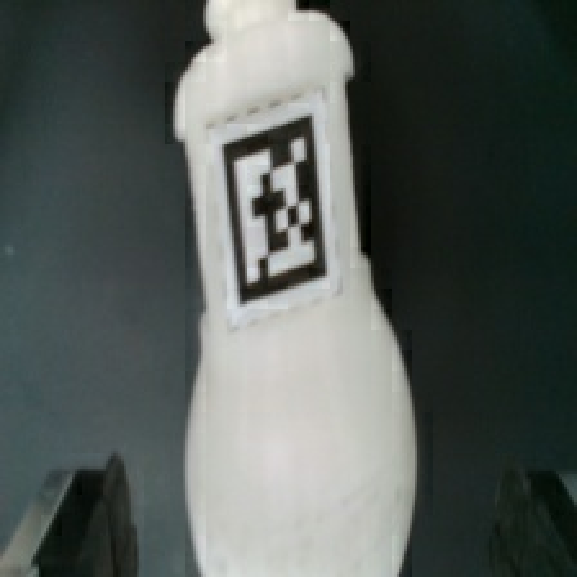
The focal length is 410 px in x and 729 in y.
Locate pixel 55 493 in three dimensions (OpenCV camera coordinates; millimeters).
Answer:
(-42, 21, 73)

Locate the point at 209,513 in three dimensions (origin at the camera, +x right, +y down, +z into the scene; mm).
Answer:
(-18, 29, 91)

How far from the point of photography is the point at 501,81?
0.425 feet

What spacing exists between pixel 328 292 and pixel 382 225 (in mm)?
50

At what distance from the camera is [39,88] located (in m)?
0.119

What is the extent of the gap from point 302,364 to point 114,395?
80mm

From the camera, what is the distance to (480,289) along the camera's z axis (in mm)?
141

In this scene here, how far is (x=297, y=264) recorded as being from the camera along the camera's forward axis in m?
0.090

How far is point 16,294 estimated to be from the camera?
12.9 cm

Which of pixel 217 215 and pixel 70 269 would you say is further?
pixel 70 269

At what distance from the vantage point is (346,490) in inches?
3.32

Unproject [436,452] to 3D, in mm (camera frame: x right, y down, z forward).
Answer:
(53, 35, 151)

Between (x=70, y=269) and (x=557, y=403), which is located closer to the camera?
(x=70, y=269)

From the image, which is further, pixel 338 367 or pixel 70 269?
pixel 70 269

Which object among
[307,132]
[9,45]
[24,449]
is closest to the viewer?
[307,132]

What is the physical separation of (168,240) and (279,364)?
0.058 meters

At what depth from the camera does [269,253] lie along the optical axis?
8.9 cm

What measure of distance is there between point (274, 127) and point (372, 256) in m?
0.059

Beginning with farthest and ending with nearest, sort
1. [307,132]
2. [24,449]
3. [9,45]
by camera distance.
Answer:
[24,449]
[9,45]
[307,132]

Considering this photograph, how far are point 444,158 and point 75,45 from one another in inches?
4.48

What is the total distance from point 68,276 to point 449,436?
0.135 metres

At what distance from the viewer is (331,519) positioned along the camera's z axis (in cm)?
8.4

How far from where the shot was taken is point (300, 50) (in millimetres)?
89
